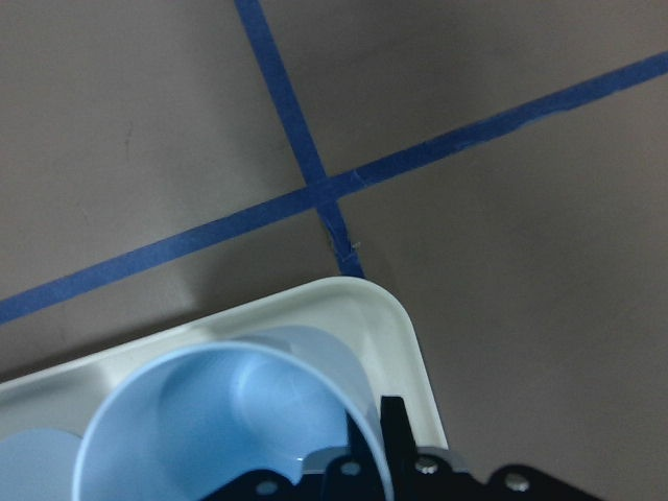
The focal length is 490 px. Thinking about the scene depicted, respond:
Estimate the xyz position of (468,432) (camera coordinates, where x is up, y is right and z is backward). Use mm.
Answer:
(-94, 66, -255)

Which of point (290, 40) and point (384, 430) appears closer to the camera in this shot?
point (384, 430)

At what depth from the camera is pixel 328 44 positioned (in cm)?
21.7

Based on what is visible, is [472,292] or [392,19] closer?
[392,19]

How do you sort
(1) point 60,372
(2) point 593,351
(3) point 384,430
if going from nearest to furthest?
(3) point 384,430
(1) point 60,372
(2) point 593,351

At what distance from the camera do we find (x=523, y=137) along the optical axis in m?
0.23

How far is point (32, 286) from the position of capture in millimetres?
227

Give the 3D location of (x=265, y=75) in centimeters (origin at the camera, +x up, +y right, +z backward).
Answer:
(7.9, -3.4, -21.8)

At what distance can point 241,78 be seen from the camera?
0.713 feet

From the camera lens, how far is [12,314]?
0.23 metres

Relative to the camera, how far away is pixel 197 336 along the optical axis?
0.763 feet

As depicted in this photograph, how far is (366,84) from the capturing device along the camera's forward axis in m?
0.22

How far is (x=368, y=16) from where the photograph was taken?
216 mm

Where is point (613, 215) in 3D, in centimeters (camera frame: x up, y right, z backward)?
(1.8, 13.4, -24.1)

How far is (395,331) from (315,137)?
100 millimetres

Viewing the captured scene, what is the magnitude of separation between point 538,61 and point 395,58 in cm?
6.7

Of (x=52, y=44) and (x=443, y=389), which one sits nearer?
(x=52, y=44)

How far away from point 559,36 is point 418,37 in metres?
0.07

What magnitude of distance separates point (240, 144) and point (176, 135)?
0.03 metres

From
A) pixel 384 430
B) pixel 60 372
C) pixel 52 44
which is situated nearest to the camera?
pixel 384 430

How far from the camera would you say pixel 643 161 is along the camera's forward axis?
237 mm

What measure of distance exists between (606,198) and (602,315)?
0.06 meters

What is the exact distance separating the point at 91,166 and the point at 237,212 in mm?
68
